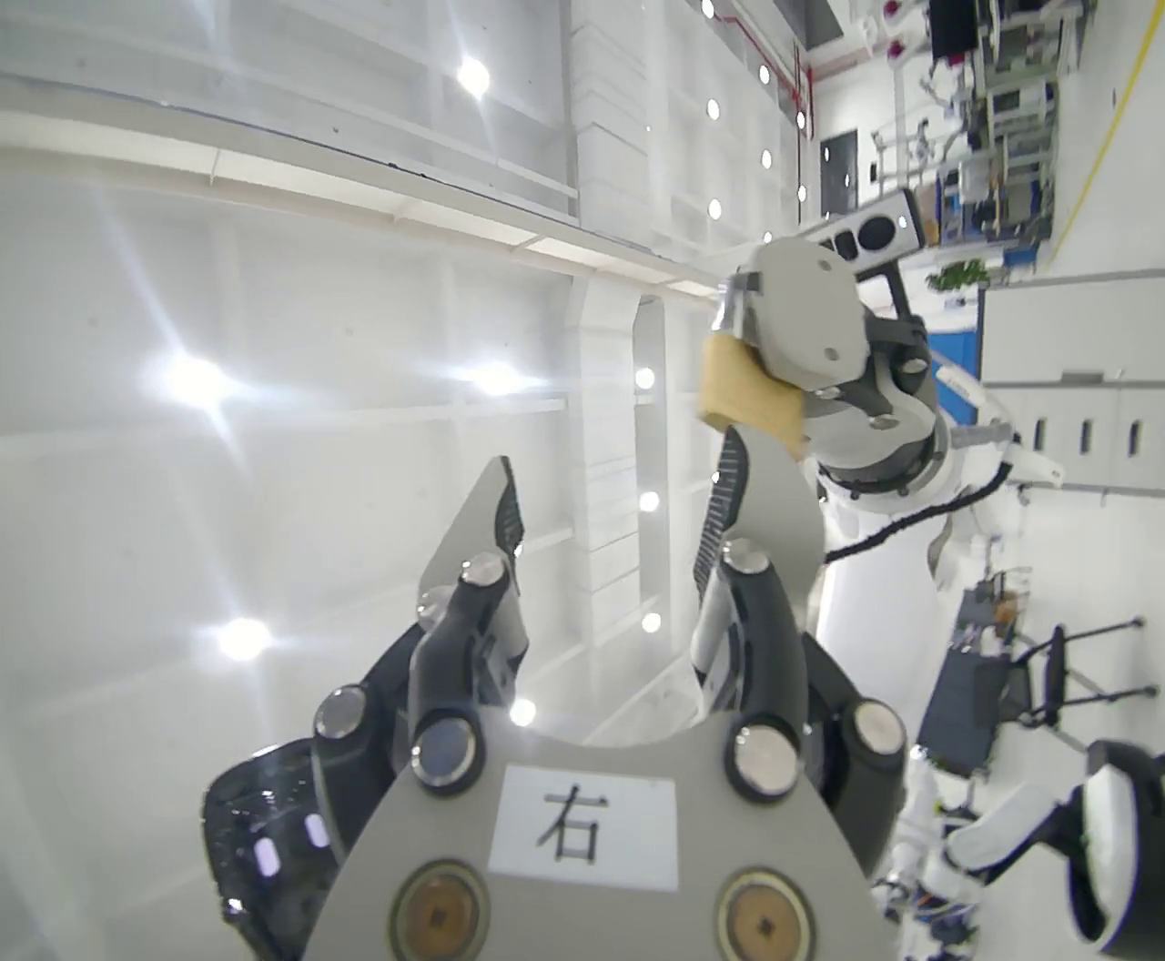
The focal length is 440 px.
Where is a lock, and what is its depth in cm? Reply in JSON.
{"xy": [746, 394], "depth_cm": 14.7}
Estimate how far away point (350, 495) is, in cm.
410.6
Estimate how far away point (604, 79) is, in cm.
461.2
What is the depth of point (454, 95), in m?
4.033
